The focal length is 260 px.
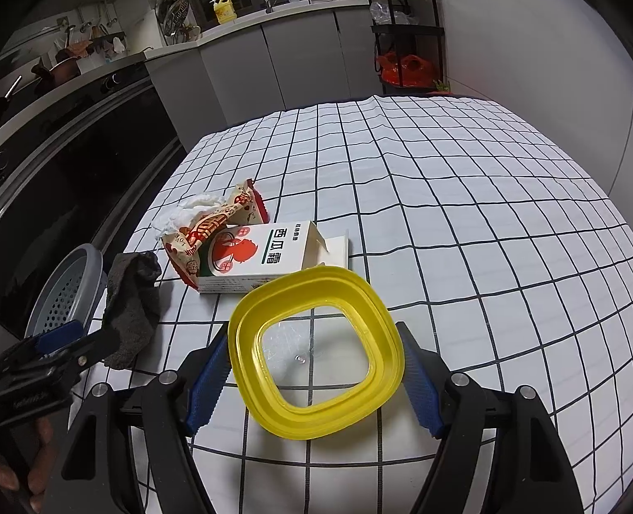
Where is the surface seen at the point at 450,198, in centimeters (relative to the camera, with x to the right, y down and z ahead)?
(12.7, -5.7, 21.4)

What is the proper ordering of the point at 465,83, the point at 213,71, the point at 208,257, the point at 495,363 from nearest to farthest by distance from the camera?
1. the point at 495,363
2. the point at 208,257
3. the point at 465,83
4. the point at 213,71

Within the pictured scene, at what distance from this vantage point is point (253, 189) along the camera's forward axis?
0.221 meters

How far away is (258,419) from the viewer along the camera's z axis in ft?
0.274

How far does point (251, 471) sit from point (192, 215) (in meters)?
0.238

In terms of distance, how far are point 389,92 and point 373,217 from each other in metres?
1.172

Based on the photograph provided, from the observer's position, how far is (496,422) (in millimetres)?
53

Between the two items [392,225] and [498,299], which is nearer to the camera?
[498,299]

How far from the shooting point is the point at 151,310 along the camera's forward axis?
0.184 meters

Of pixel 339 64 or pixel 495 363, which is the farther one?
pixel 339 64

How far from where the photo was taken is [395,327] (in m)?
0.102

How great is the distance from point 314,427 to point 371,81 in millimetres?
1428

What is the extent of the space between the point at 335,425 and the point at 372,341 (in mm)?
42

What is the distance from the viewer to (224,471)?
0.343 feet

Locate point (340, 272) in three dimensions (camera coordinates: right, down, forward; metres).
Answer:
(0.012, 0.008, 0.123)

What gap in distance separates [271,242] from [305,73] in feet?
4.209

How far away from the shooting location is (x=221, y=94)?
3.705 ft

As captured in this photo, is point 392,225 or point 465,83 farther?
point 465,83

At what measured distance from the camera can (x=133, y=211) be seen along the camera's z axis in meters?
0.613

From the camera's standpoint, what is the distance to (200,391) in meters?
0.067

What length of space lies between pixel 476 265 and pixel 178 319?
0.242 m

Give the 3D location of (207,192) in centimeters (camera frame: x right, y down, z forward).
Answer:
(-14.6, -8.8, 31.2)

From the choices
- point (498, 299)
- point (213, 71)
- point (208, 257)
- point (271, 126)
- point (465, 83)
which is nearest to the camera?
point (498, 299)
